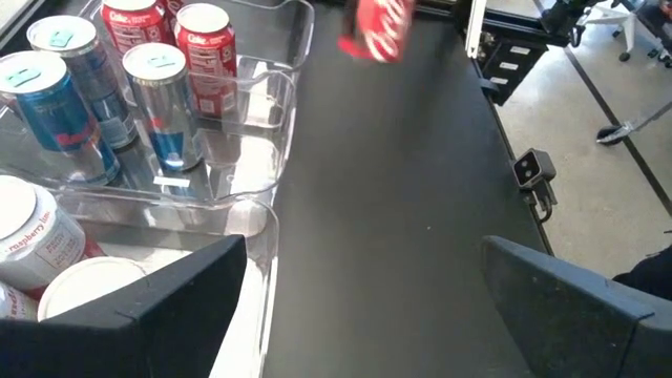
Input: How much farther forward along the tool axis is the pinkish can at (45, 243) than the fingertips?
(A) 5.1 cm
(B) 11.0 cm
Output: B
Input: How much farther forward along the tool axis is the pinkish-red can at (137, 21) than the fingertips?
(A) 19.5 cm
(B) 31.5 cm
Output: B
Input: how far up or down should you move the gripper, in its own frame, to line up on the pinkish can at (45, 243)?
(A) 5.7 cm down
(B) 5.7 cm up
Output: A
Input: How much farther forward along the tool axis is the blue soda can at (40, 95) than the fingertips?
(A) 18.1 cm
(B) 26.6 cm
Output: A
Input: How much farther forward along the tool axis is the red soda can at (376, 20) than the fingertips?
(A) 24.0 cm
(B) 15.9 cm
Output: A
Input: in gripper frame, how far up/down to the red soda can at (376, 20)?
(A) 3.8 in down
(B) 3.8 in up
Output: B
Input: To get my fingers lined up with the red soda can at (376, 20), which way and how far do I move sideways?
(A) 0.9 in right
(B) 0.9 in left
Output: A
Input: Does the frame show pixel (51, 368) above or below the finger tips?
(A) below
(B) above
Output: A
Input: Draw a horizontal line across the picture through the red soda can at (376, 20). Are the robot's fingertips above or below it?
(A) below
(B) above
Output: A
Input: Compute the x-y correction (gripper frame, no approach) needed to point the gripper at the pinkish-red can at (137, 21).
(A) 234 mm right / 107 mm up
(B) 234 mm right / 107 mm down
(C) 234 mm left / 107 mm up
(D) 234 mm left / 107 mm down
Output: C
